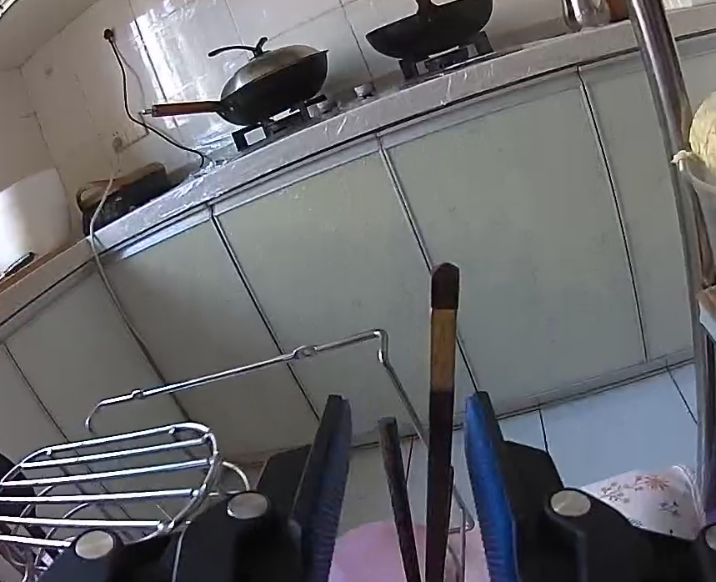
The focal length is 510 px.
### At what distance from the camera does pixel x=26, y=14 appear in mm?
about 1195 millimetres

### Please tell me whether pixel x=124, y=82 or pixel x=92, y=365 is farther from the camera.
pixel x=124, y=82

### Find the depth of pixel x=605, y=97. (Unit: mm)
about 799 millimetres

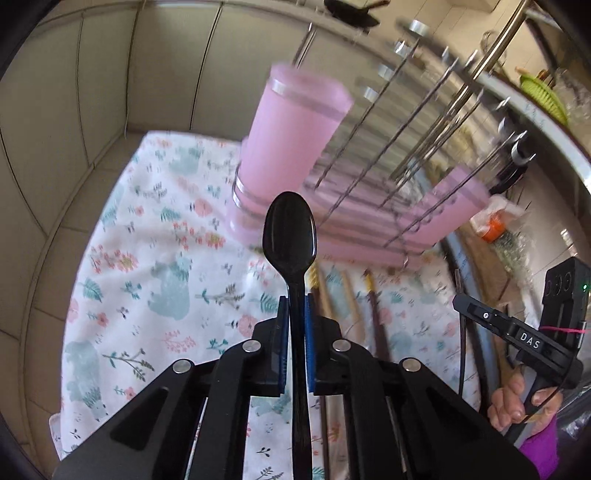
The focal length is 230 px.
### At what distance from the camera does pixel x=351, y=142 appear in mm?
about 1079 millimetres

### Please tell me whether pixel x=472, y=233 or pixel x=369, y=261 is farther from the camera.
pixel x=472, y=233

### Find the depth of pixel x=362, y=116. (Unit: mm)
about 928 millimetres

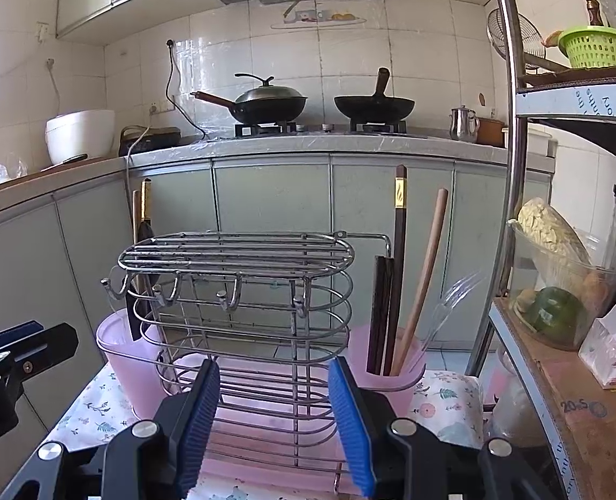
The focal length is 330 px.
### At what distance from the camera does pixel x=442, y=266 appear in mm?
about 1047 millimetres

### Please tell me whether pixel x=20, y=170 or pixel x=303, y=429 is farther from the camera.
pixel x=20, y=170

### Find the depth of pixel x=74, y=270. (Unit: mm)
about 855 millimetres

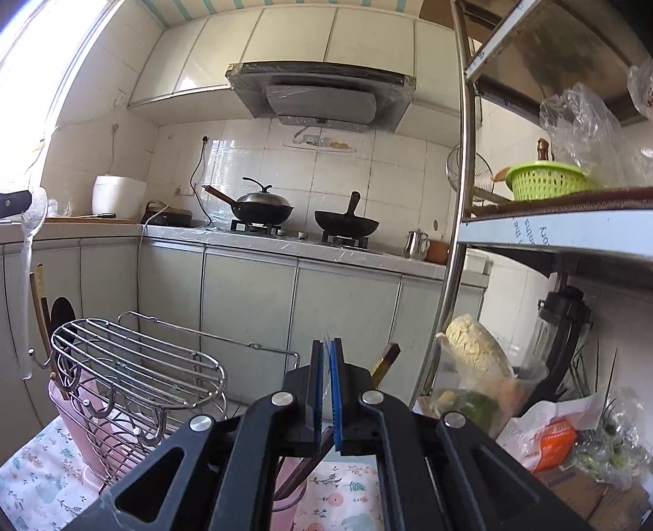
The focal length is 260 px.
### At what distance from the camera does pixel x=259, y=356 appear in mm?
about 1008 millimetres

### Please tell me whether pixel x=369, y=207 or pixel x=336, y=81 is farther from the camera.
pixel x=369, y=207

### Find the depth of pixel x=415, y=293. (Unit: mm)
about 954 millimetres

